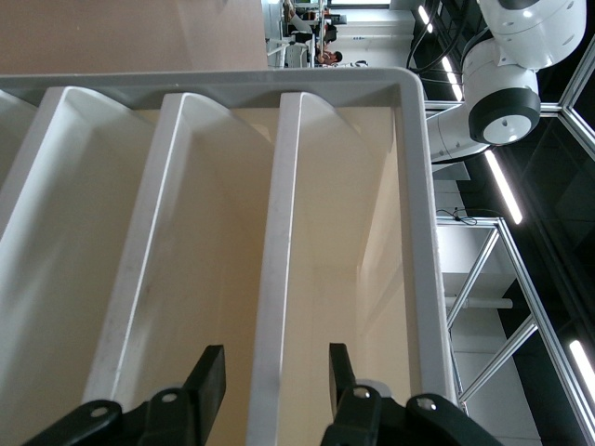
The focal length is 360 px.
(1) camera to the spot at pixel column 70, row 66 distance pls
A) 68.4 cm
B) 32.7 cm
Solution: B
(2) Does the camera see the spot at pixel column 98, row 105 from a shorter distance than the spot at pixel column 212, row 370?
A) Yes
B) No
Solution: B
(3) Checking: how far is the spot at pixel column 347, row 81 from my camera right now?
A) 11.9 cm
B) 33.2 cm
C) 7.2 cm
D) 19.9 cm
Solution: D
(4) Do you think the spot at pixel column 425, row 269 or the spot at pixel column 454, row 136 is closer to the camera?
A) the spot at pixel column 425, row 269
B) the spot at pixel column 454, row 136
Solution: A
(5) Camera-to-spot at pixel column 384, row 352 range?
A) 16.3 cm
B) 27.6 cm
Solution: B
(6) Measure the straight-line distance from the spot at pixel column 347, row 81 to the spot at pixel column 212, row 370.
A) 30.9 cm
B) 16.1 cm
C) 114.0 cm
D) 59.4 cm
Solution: B
